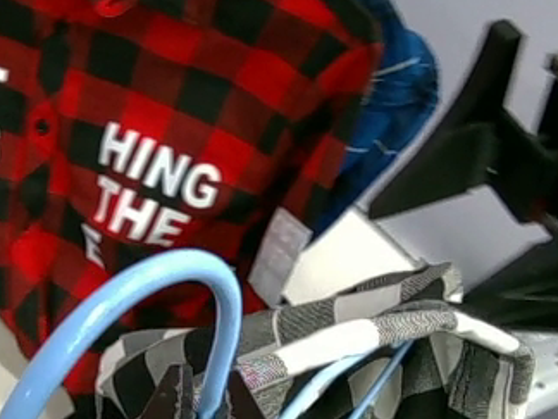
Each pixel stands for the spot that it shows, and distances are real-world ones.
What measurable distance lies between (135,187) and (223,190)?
7.2cm

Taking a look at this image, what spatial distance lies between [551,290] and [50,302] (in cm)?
41.8

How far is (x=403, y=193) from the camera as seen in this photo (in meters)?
0.40

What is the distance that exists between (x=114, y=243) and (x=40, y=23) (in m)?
0.18

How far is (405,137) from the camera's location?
624 mm

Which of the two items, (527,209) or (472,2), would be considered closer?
(527,209)

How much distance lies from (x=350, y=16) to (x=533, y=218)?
0.19 metres

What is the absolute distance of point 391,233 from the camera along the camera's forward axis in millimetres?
1003

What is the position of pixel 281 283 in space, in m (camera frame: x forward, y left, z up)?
(0.551, -0.002, -0.061)

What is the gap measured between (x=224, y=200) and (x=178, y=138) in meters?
0.06

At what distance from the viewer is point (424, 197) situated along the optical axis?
16.05 inches

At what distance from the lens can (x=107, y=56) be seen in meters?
0.53

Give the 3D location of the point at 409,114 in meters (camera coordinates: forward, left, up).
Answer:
(0.611, -0.112, 0.081)

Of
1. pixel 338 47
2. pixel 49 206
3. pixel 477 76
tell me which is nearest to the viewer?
pixel 477 76

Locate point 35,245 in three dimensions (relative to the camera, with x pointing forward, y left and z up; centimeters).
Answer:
(58.0, 21.6, -3.1)

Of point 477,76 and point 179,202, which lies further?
point 179,202

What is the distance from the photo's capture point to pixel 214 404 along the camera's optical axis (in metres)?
0.11

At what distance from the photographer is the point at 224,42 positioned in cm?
50.8

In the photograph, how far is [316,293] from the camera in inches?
32.70

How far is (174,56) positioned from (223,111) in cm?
5.6

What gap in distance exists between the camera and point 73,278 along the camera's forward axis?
576 mm

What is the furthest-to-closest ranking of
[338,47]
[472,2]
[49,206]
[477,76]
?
1. [472,2]
2. [49,206]
3. [338,47]
4. [477,76]

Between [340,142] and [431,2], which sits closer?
[340,142]
